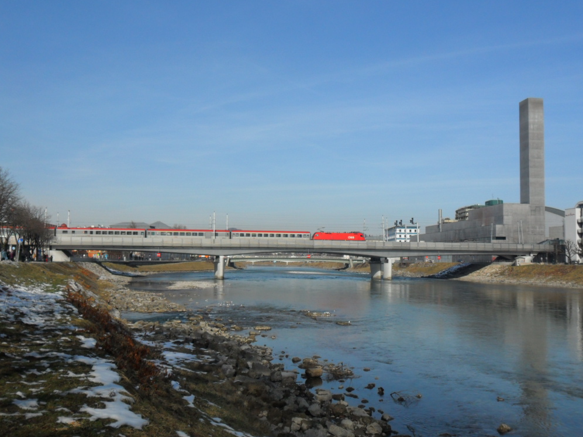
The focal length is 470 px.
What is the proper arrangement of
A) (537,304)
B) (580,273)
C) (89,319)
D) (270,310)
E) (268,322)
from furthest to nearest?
1. (580,273)
2. (537,304)
3. (270,310)
4. (268,322)
5. (89,319)

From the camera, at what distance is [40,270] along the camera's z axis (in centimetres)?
4065

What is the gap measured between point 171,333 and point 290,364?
6.29 meters

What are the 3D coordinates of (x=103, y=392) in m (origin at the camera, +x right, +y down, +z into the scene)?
(-3.71, 3.43, 9.30)

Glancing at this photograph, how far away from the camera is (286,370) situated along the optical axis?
749 inches

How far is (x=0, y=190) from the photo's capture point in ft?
167

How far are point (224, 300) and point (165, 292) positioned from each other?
43.5ft

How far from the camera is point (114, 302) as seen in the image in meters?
41.3

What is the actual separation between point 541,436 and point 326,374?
812cm

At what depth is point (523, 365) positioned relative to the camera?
2178cm

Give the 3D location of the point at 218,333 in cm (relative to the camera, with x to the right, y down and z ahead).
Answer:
(-415, 653, 2683)

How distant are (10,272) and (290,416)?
26.2 metres

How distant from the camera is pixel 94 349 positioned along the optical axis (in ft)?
43.7

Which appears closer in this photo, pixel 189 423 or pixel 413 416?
pixel 189 423

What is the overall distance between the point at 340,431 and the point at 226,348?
390 inches

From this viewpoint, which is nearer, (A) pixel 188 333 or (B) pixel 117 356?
(B) pixel 117 356

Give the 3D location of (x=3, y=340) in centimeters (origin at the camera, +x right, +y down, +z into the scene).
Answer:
(-775, 328, 1269)

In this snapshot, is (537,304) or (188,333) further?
(537,304)

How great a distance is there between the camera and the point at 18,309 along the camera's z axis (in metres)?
18.1

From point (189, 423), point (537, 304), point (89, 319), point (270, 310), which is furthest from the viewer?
point (537, 304)

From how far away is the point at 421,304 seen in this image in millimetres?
48722

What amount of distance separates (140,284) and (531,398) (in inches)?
2683

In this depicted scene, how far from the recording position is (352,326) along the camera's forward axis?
32.7 m
